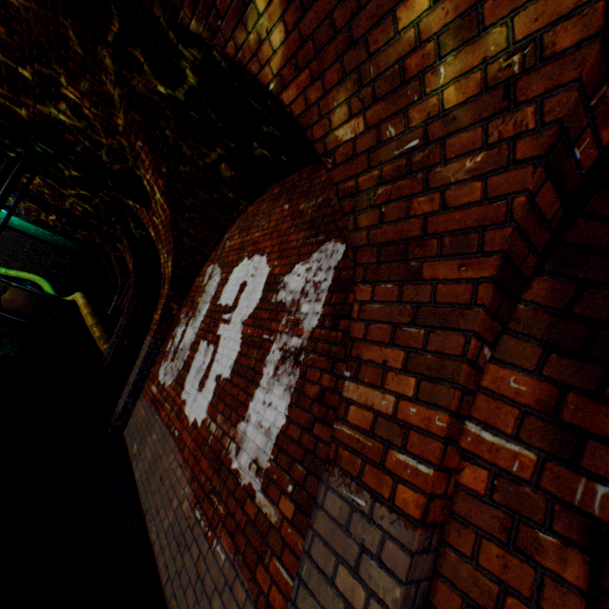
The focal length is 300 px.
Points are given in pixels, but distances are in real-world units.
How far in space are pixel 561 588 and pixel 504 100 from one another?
1426 mm

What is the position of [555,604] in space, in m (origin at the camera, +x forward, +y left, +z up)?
(0.78, -0.65, -0.77)

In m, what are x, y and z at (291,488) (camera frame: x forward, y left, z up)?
(1.75, 0.07, -1.06)

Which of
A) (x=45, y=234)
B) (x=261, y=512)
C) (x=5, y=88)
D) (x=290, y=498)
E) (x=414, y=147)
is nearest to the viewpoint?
(x=414, y=147)

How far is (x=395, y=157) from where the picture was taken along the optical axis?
137cm

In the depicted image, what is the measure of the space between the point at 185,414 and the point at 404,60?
3.48 meters

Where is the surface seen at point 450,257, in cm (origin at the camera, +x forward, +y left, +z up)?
(116, -56, 18)

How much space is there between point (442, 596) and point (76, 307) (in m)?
14.0

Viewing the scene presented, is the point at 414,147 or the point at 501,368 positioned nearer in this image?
the point at 501,368

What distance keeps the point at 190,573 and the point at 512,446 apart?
7.80 ft

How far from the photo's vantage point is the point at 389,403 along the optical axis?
1221 mm

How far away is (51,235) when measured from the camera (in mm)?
15281

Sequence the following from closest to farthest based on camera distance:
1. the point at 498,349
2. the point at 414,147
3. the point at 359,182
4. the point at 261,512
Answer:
the point at 498,349, the point at 414,147, the point at 359,182, the point at 261,512

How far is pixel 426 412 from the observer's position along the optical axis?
109 centimetres

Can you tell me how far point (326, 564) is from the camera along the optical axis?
1.19 metres

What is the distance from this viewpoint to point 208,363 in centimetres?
338

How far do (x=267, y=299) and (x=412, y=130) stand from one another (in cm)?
194

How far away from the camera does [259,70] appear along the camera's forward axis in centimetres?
194

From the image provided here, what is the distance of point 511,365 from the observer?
104 cm

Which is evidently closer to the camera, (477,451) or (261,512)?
(477,451)

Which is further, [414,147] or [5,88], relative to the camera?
[5,88]

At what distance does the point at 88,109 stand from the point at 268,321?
3556mm

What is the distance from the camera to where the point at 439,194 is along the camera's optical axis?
121 centimetres
